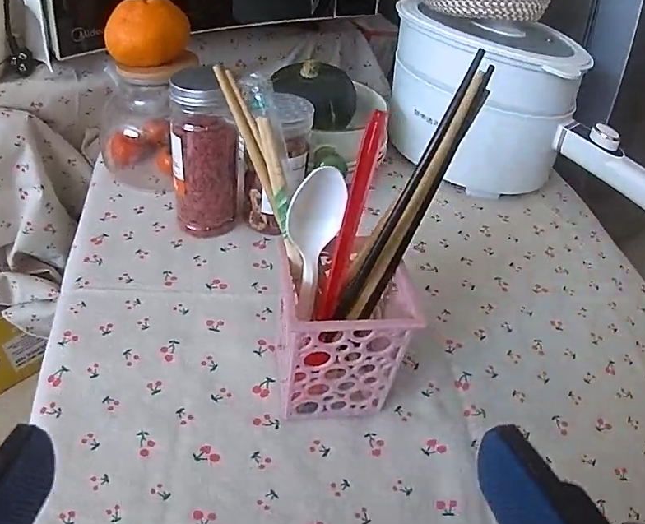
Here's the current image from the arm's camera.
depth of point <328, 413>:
329 mm
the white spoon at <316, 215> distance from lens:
283 mm
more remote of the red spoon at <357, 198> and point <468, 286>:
Point <468, 286>
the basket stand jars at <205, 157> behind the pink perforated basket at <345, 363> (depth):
107 mm
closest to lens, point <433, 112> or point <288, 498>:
Point <288, 498>
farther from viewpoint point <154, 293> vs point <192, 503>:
Point <154, 293>
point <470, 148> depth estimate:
515 mm
